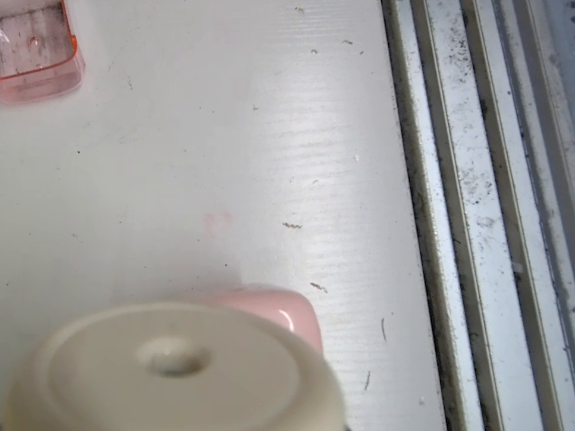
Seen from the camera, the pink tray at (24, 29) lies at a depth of 194 mm.
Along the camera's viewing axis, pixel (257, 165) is 226 mm out.
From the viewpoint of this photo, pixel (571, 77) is 281 mm away.
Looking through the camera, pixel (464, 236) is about 259 mm away.
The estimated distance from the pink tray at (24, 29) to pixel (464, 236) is 275 mm.
